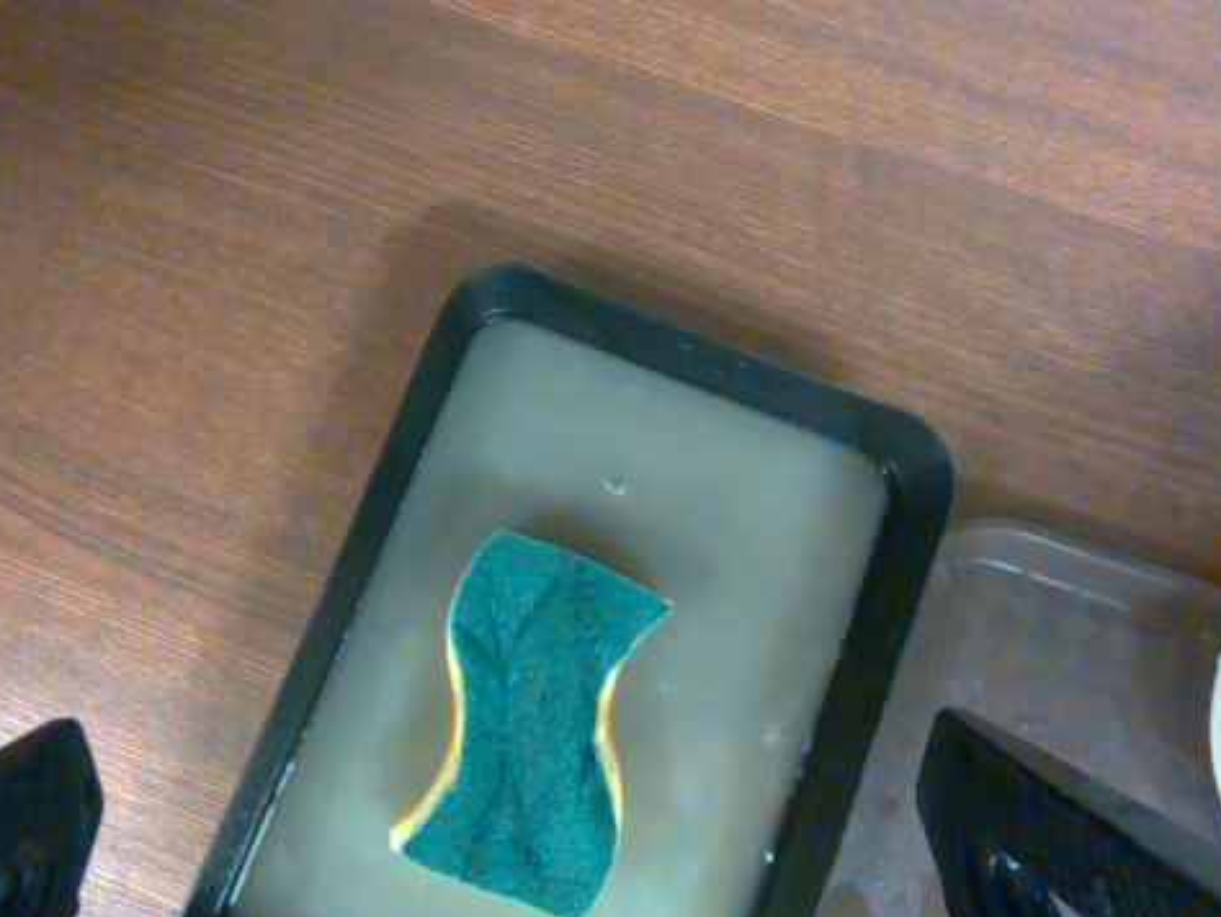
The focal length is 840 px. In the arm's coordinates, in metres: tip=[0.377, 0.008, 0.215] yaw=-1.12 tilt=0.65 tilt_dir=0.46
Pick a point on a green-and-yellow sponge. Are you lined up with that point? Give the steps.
Green-and-yellow sponge: at (516, 820)
Spot straight below the gripper: (515, 673)
Error right in the picture ≈ 0.002 m
Error up in the picture ≈ -0.047 m
Picture right, in the arm's axes = (cos(yaw), sin(yaw)) = (cos(-1.12), sin(-1.12)) = (0.436, -0.900)
Picture up, in the arm's axes = (-sin(yaw), cos(yaw)) = (0.900, 0.436)
Move = error right * picture right + error up * picture up = 0.002 * (0.436, -0.900) + (-0.047) * (0.900, 0.436) = (-0.041, -0.022) m
Goal = tip + move = (0.377, 0.008) + (-0.041, -0.022) = (0.336, -0.014) m
Distance to move = sqrt((-0.041)^2 + (-0.022)^2) = 0.047 m
Lined up (within 0.02 m)? 0.047 >= 0.02, so no
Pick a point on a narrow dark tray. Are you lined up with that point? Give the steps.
Narrow dark tray: at (498, 294)
Spot straight below the gripper: (515, 673)
Error right in the picture ≈ -0.008 m
Error up in the picture ≈ 0.139 m
Picture right, in the arm's axes = (cos(yaw), sin(yaw)) = (cos(-1.12), sin(-1.12)) = (0.436, -0.900)
Picture up, in the arm's axes = (-sin(yaw), cos(yaw)) = (0.900, 0.436)
Move = error right * picture right + error up * picture up = -0.008 * (0.436, -0.900) + 0.139 * (0.900, 0.436) = (0.122, 0.068) m
Goal = tip + move = (0.377, 0.008) + (0.122, 0.068) = (0.499, 0.076) m
Distance to move = sqrt(0.122^2 + 0.068^2) = 0.140 m
Lined up (within 0.02 m)? 0.140 >= 0.02, so no
